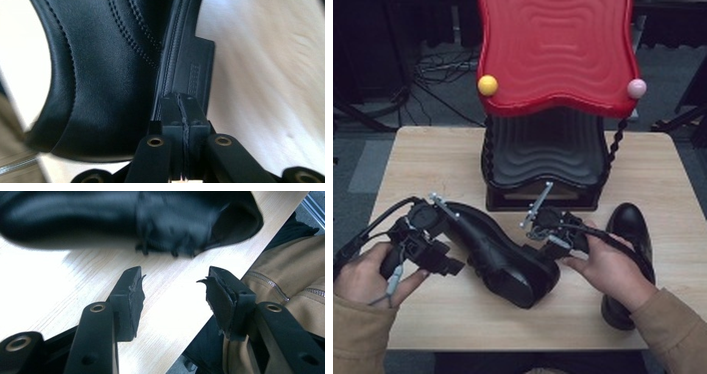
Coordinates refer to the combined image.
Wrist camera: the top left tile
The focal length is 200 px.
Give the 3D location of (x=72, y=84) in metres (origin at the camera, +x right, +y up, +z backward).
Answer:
(-0.039, 0.003, -0.084)

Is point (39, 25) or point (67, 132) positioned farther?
point (39, 25)

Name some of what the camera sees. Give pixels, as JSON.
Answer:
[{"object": "shoe", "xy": [104, 64]}]

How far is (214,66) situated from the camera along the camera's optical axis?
19.1cm

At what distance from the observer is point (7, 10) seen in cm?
20.0

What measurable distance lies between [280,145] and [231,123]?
5.2 centimetres

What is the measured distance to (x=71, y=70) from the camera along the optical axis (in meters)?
0.082

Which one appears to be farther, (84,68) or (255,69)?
(255,69)

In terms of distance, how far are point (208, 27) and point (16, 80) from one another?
7.93 inches

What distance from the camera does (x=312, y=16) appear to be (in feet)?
0.611

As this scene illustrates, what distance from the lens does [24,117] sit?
0.202 metres

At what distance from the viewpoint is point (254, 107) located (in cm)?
19.0

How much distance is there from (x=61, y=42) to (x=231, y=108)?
0.159 m

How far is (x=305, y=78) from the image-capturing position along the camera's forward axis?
18.7 centimetres

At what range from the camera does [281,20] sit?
0.187 meters

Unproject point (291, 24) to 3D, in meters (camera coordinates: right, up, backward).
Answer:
(0.122, 0.063, -0.187)

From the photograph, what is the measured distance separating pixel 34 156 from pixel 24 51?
12.3 cm
